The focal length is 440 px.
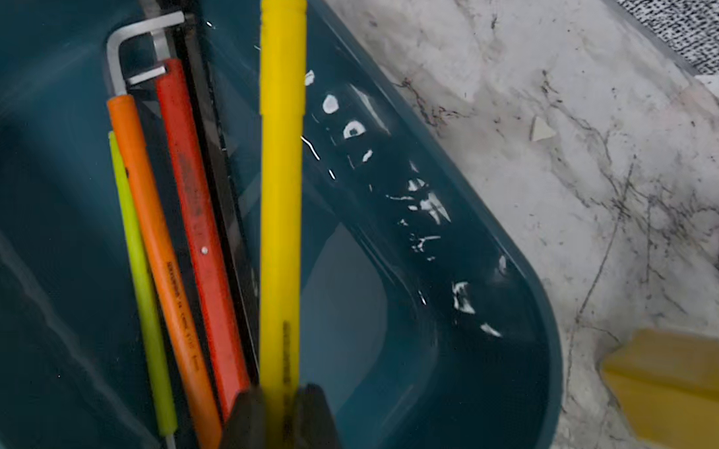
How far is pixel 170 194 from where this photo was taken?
19.4cm

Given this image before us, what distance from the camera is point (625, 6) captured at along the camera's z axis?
12.16 inches

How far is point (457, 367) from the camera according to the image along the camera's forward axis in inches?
9.04

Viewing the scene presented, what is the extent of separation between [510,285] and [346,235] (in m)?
0.07

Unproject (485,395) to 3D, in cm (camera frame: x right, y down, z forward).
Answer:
(5.0, 6.6, 21.0)

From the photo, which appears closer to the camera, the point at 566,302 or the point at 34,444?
the point at 34,444

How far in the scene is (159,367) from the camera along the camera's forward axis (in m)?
0.18

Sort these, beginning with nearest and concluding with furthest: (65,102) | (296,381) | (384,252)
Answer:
(296,381) < (65,102) < (384,252)

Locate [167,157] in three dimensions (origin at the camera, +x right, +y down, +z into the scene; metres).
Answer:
(-0.091, -0.030, 0.195)

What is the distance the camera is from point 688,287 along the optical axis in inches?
12.35

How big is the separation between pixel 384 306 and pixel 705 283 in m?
0.22

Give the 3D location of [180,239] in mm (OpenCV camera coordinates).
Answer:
(-83, 6, 194)

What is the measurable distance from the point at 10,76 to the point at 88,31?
0.04m

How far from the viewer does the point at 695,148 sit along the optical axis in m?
0.33

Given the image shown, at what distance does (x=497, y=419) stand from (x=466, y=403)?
19 mm

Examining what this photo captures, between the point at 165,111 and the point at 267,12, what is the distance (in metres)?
0.13

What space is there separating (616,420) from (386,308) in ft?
0.47

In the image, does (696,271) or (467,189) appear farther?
(696,271)

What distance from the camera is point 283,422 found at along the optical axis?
89 millimetres

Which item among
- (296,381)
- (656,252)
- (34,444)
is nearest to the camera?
(296,381)

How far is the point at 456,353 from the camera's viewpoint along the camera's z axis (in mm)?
233

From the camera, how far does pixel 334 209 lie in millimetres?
224

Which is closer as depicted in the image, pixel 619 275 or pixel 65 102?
pixel 65 102
